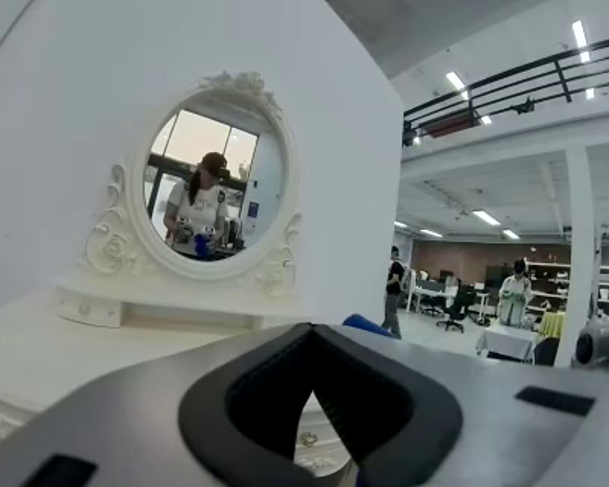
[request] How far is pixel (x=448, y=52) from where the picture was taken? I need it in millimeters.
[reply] approx. 3058 mm
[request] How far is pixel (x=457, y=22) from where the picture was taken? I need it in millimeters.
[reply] approx. 2321 mm
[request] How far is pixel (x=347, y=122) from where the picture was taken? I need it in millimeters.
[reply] approx. 942 mm
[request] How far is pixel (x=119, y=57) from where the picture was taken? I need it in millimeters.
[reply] approx. 472 mm
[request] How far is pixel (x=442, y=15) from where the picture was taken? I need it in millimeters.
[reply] approx. 2431 mm
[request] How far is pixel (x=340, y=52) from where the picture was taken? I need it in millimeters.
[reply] approx. 902 mm
